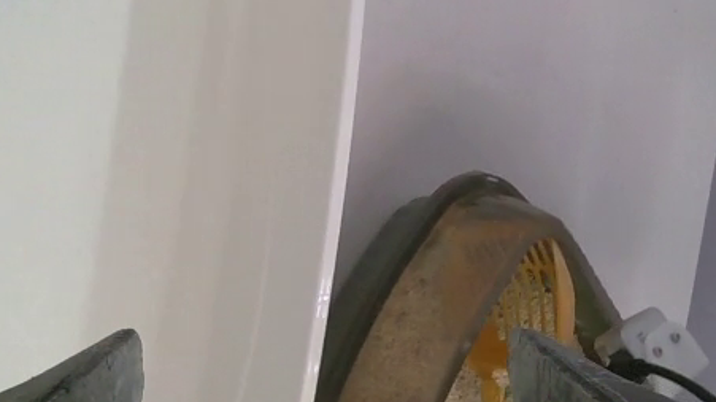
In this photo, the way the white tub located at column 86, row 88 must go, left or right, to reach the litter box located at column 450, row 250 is right.
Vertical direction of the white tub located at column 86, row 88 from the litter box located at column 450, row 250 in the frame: up
